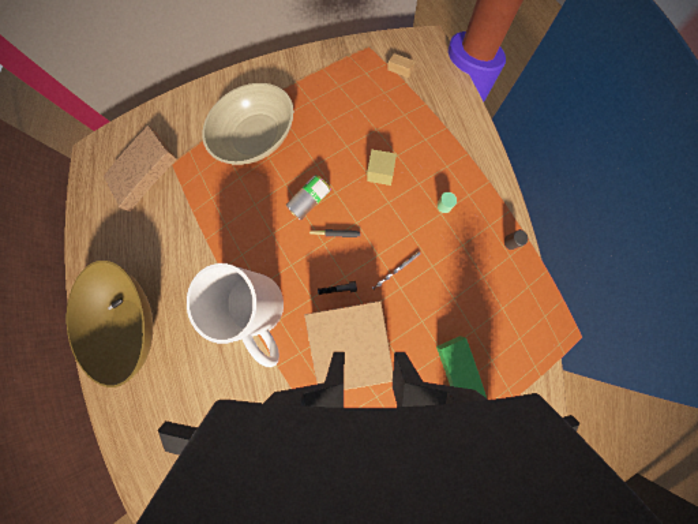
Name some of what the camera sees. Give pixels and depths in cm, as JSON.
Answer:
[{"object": "box", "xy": [352, 339], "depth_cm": 29.7}, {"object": "mug", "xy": [232, 307], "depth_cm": 34.9}, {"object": "battery", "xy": [308, 197], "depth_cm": 34.0}, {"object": "block", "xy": [460, 365], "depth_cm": 30.9}, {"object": "plug", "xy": [337, 234], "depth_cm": 35.0}, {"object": "cap", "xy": [446, 202], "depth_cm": 33.4}]

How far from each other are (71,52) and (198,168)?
1.329ft

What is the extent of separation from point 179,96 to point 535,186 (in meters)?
0.789

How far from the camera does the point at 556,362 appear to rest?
1.066 ft

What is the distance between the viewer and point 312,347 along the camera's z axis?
29.8 cm

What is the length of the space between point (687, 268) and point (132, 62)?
1.023 meters

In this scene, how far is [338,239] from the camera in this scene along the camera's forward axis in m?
0.357

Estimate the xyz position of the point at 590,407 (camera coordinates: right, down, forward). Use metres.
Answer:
(1.172, 0.703, 1.076)

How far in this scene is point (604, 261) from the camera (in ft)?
1.553

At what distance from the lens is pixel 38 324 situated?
33.1 centimetres

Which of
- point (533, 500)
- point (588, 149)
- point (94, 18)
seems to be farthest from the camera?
point (588, 149)

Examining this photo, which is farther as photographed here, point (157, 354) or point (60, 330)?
point (60, 330)

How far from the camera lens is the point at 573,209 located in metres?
0.543

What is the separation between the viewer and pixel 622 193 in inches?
15.26

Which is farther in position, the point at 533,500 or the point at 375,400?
the point at 375,400

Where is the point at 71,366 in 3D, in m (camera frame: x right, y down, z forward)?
(-0.499, 0.188, 0.382)

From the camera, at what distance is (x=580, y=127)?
0.446m

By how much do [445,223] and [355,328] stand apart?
6.43 inches
